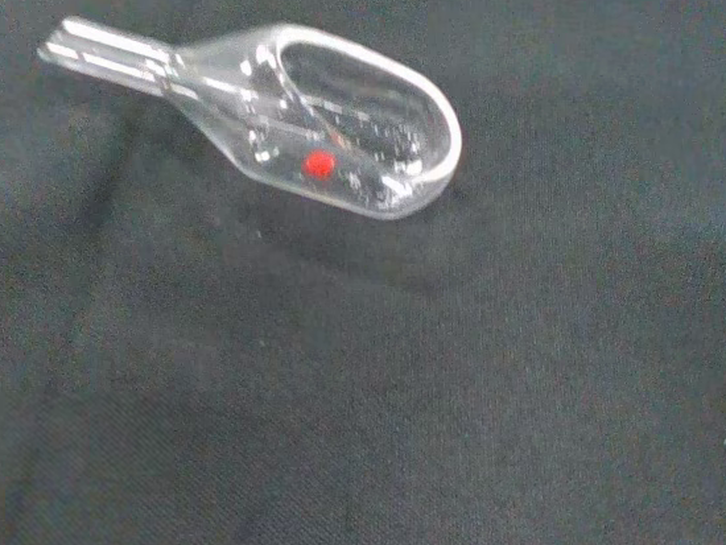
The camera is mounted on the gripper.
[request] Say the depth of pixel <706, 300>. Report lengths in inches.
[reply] About 7 inches
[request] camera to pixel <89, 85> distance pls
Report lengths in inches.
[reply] About 9 inches
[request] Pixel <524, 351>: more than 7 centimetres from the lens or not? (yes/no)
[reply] Yes
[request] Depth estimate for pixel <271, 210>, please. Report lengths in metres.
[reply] About 0.20 metres
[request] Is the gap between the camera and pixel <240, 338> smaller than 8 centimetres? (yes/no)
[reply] No
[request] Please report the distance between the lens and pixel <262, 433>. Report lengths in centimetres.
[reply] About 16 centimetres
